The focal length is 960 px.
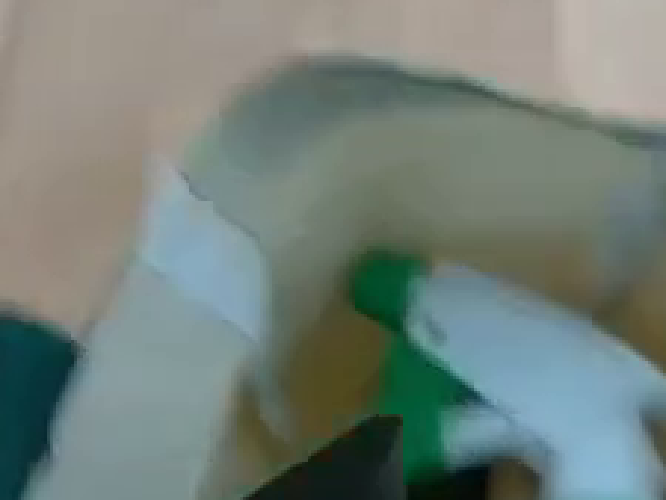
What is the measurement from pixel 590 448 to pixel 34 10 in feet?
0.896

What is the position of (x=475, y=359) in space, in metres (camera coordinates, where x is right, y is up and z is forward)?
(0.025, -0.019, 0.164)

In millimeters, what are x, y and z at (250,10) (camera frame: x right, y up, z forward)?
(-28, 85, 356)

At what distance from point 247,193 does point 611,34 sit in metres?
0.237

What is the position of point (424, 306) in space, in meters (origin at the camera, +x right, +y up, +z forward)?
(0.017, -0.010, 0.170)

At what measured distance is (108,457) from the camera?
128mm

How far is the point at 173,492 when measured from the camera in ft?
0.413

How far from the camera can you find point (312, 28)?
352mm

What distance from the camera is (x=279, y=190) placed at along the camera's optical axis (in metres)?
0.159

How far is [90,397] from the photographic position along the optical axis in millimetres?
133

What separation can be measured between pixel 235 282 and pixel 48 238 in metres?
0.173

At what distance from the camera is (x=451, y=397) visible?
0.165 m

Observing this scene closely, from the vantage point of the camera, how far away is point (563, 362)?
0.162 m

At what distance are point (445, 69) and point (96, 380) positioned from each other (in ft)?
0.765

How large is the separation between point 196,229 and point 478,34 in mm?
225

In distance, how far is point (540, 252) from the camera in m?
0.171

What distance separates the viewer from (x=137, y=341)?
138mm
